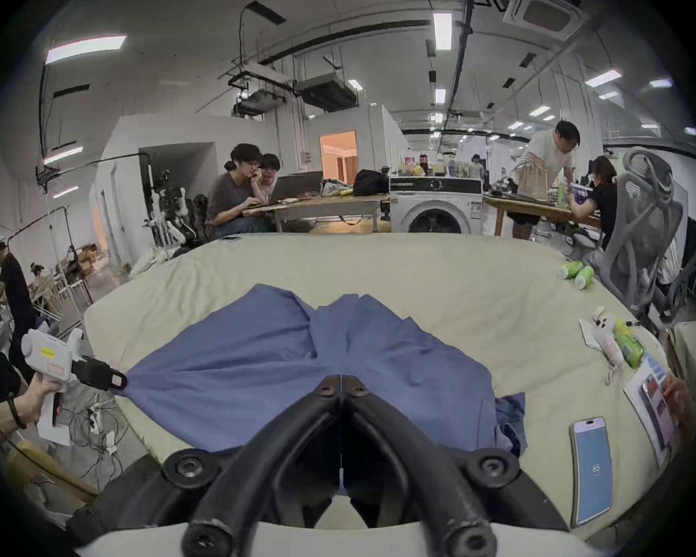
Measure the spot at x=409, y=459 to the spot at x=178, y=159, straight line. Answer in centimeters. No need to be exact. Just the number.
632

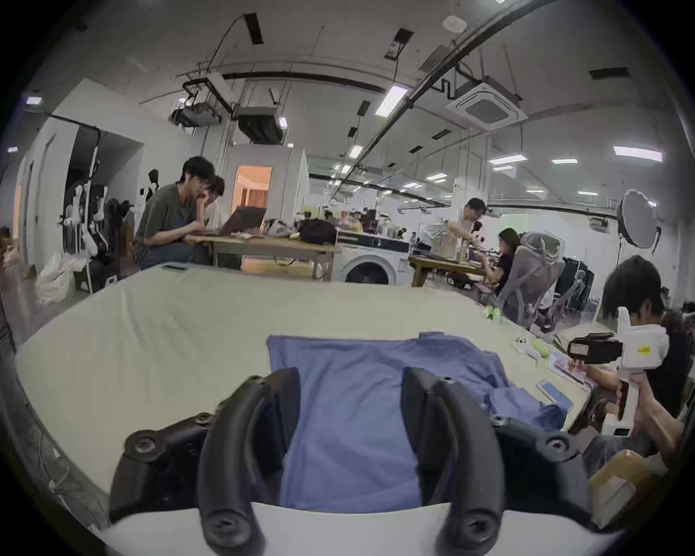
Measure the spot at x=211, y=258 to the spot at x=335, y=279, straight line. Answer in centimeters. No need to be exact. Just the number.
94

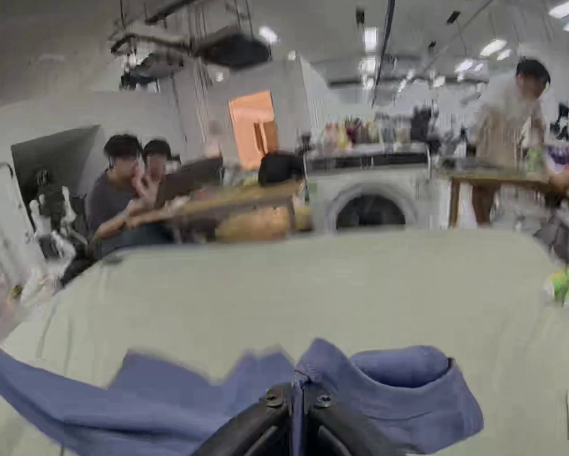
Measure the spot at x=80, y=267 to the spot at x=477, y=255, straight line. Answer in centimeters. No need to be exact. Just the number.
329

